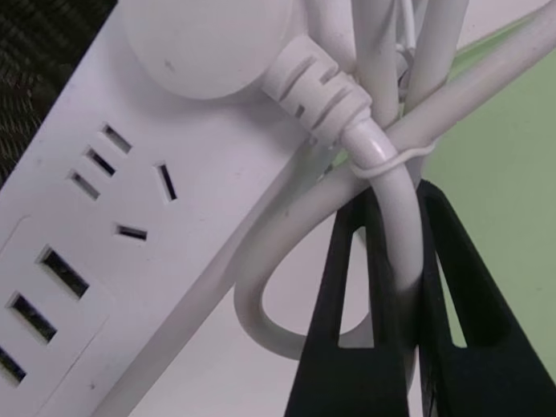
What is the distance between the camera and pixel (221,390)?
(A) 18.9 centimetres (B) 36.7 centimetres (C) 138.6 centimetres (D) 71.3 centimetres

(B)

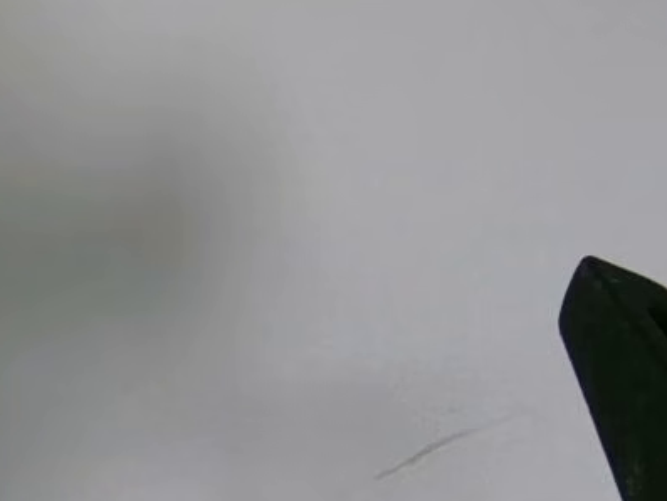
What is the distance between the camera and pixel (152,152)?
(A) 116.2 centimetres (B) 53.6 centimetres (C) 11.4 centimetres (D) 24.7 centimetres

(D)

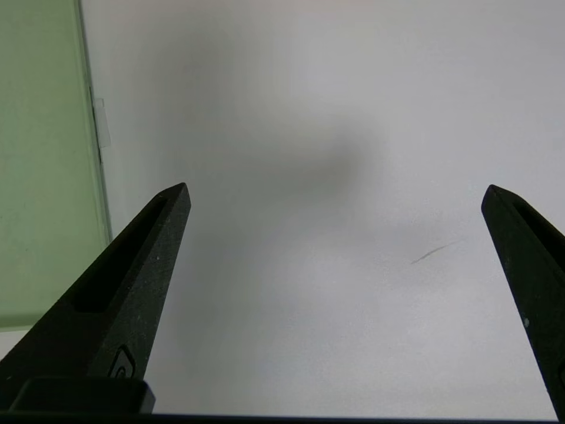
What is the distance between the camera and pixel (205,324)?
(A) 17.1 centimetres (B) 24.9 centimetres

(B)

